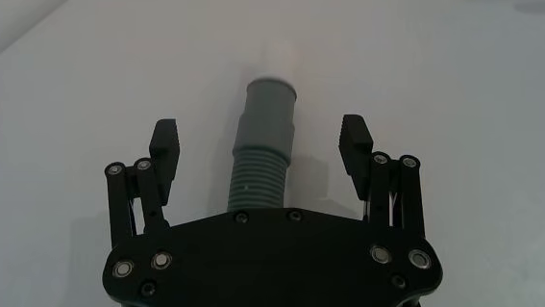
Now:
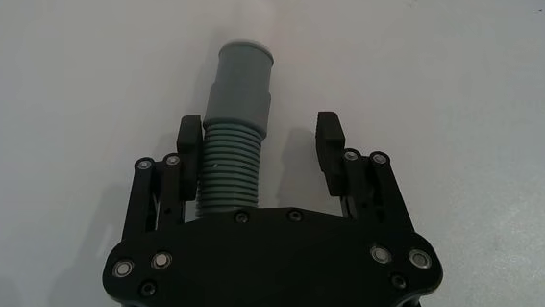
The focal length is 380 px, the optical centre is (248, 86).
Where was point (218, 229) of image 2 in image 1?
on the gripper
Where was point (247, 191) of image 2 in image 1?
hidden
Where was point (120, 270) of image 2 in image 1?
on the gripper
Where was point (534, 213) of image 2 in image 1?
out of view
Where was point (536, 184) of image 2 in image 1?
out of view
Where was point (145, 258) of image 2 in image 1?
on the gripper
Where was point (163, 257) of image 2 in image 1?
on the gripper
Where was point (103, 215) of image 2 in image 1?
hidden
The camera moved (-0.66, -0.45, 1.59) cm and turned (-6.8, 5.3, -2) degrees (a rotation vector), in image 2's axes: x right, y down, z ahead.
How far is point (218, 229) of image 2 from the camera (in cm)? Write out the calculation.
Same point in image 1: it moves with the camera, so can't triangulate
Estimated depth: about 10.5 cm
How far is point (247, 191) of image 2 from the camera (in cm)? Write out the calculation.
Same point in image 1: hidden, so can't triangulate
Estimated depth: about 14.8 cm
